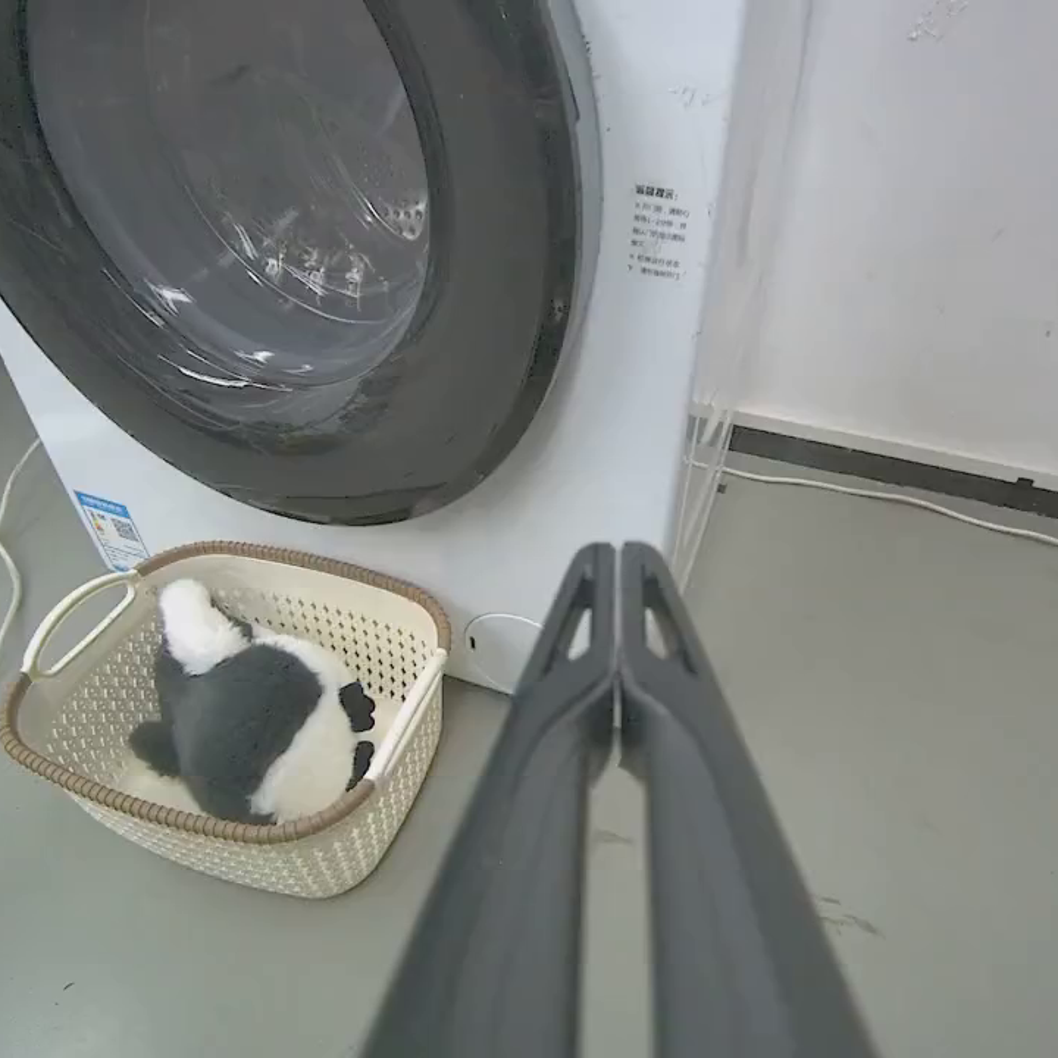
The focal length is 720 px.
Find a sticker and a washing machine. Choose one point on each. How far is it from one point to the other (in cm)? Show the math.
Sticker: pixel (659, 218), depth ~ 37.4 cm
Washing machine: pixel (359, 229), depth ~ 48.2 cm
Offset in the image plane ~ 19.6 cm
Depth offset = 48.2 - 37.4 = 10.8 cm
Distance = sqrt(offset in the image plane**2 + depth offset**2) = sqrt(19.6**2 + 10.8**2) = 22.4 cm
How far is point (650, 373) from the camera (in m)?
0.428
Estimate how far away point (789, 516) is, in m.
0.958
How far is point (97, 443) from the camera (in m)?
0.646
